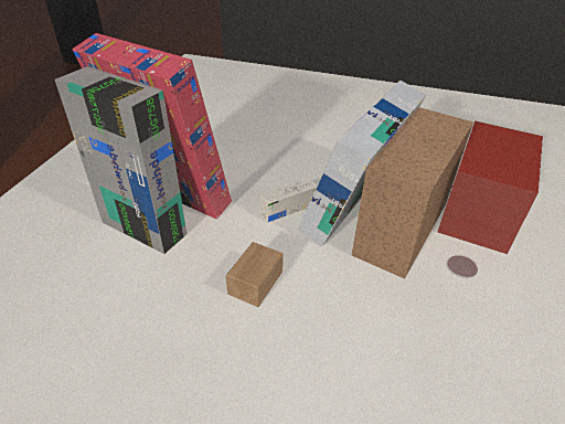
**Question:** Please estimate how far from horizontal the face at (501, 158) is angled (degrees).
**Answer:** Approx. 0 degrees

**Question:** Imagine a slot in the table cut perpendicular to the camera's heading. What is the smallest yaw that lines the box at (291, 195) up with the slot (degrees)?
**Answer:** Approx. 30 degrees

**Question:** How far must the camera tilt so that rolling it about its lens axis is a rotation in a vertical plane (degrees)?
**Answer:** Approx. 40 degrees

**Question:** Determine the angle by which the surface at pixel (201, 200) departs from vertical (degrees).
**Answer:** Approx. 12 degrees

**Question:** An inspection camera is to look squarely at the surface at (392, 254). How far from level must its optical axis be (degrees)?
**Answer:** Approx. 0 degrees

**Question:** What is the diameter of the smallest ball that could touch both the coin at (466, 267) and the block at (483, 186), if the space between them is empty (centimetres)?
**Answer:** Approx. 2.3 cm

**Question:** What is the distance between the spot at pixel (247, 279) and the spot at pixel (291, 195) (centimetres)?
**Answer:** Approx. 11.1 cm

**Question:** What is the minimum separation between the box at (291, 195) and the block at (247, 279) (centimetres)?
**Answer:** Approx. 5.1 cm

